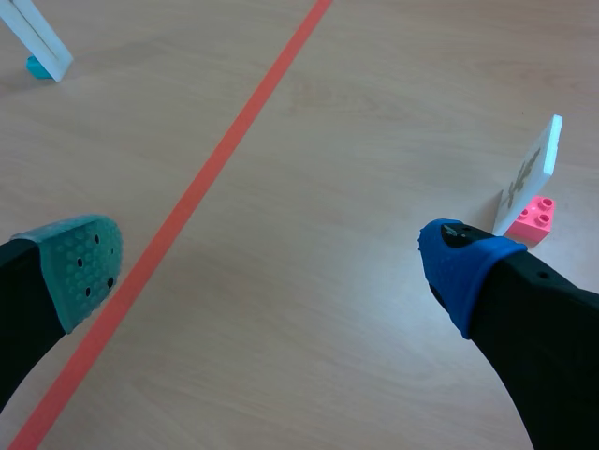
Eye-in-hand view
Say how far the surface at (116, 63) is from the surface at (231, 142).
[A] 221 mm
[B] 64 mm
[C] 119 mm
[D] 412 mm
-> A
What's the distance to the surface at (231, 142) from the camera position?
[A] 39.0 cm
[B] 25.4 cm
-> A
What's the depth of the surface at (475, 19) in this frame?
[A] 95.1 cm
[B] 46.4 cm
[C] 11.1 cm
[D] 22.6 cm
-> B
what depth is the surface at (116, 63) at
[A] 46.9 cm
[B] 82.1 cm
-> A
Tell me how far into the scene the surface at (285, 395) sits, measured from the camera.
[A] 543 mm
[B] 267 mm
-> B
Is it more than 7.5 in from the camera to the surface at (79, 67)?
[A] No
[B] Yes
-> B
